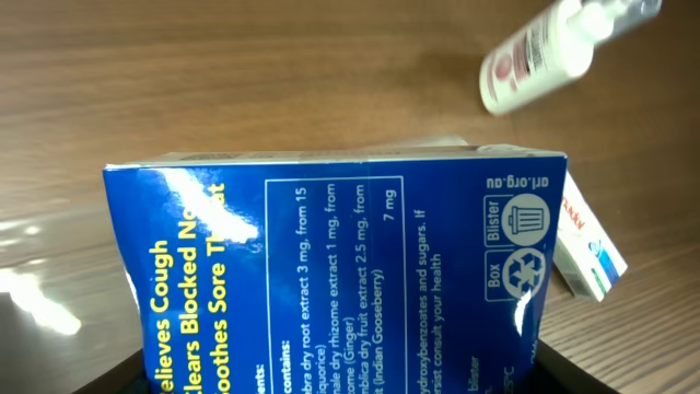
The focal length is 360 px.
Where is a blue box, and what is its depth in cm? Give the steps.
Location: (339, 271)
Opposite edges: (129, 275), (550, 268)
Apparent span = √((550 - 129)² + (275 - 268)²) = 421 px
Real span ≈ 7.4 cm
Depth = focal length × real span / apparent span = 360 × 7.4 / 421 = 6.3 cm
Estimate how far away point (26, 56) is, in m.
0.237
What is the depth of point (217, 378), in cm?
6.2
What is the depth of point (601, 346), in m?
0.345
